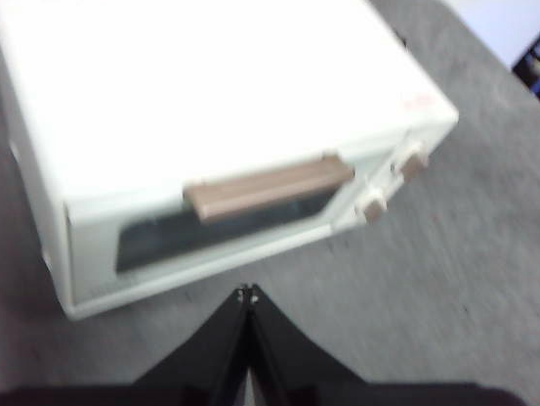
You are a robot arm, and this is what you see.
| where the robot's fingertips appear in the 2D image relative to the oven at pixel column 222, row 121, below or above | below |
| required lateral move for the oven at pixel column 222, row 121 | left |
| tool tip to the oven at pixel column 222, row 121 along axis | 0.219 m |
